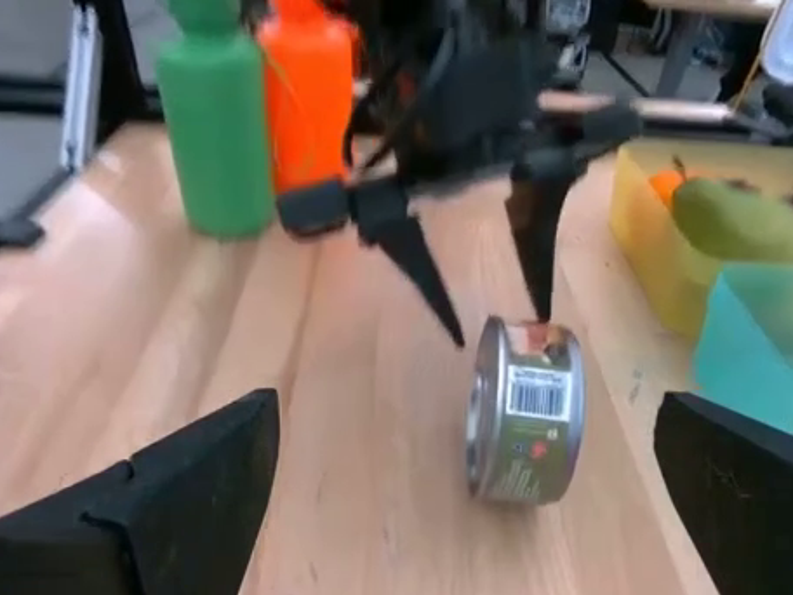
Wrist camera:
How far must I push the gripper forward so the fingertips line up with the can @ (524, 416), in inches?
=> Around 3.8 inches to go.
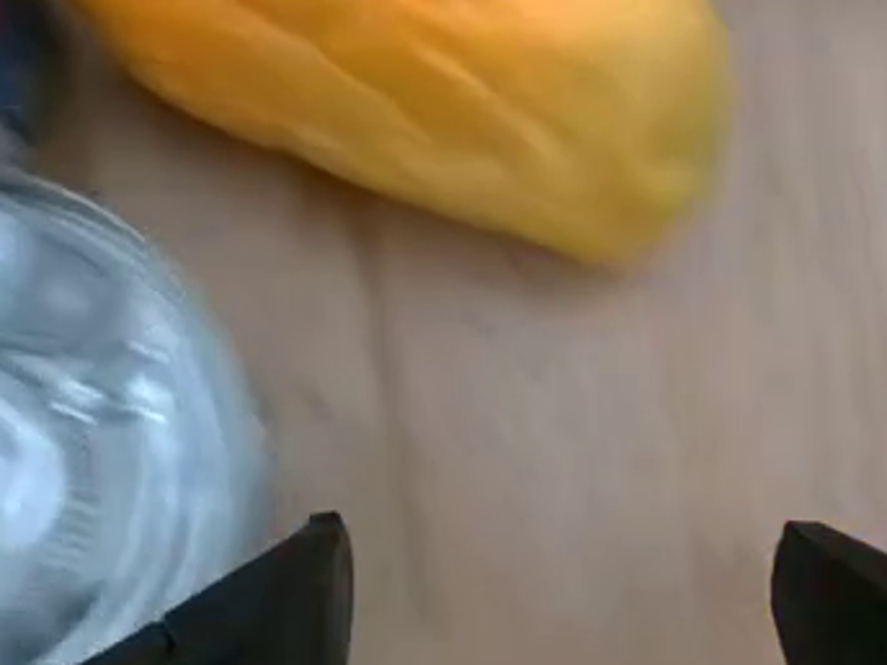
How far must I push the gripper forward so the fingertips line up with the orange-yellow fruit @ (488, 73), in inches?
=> Around 0.9 inches to go.
